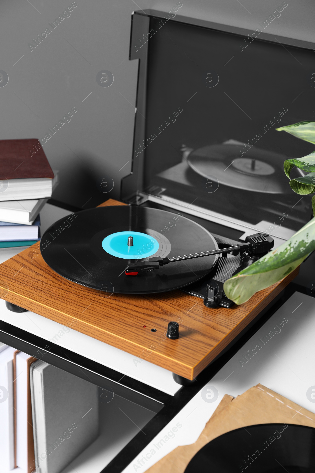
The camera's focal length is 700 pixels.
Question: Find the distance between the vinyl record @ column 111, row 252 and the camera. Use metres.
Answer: 1.165 metres.

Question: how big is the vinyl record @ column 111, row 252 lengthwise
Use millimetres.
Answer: 300 millimetres.

